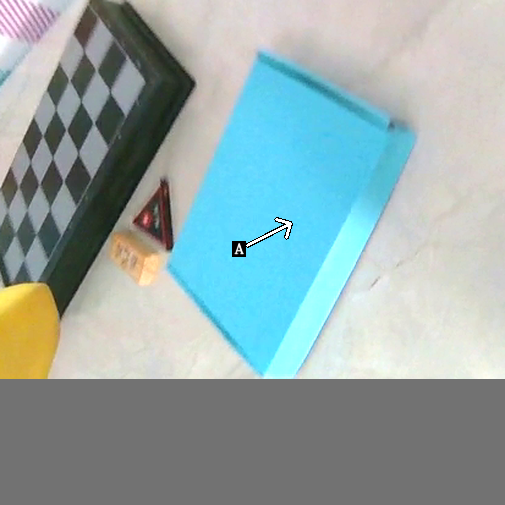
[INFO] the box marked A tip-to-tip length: 0.200 m
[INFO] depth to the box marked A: 0.329 m
